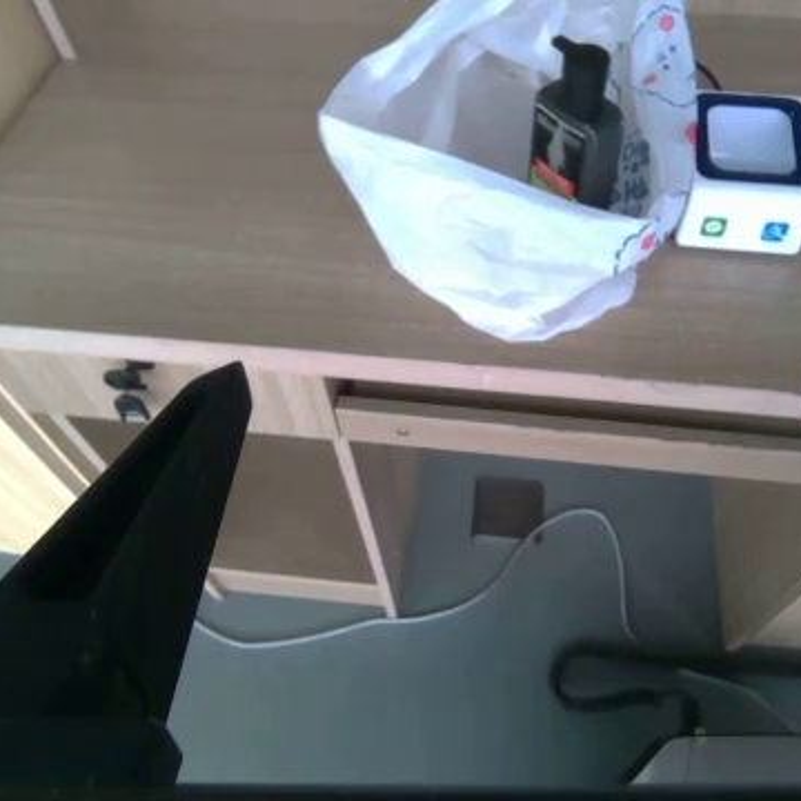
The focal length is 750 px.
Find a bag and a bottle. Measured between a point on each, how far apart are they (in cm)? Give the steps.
Bag: pixel (519, 256), depth: about 47.3 cm
Bottle: pixel (575, 114), depth: about 49.8 cm
Offset across the image: about 10.9 cm
Depth offset = 49.8 - 47.3 = 2.5 cm
Total distance = sqrt(offset across the image^2 + depth offset^2) = sqrt(10.9^2 + 2.5^2) = 11.2 cm
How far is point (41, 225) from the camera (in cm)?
57.6
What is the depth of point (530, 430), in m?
0.593
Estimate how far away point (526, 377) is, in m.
0.505
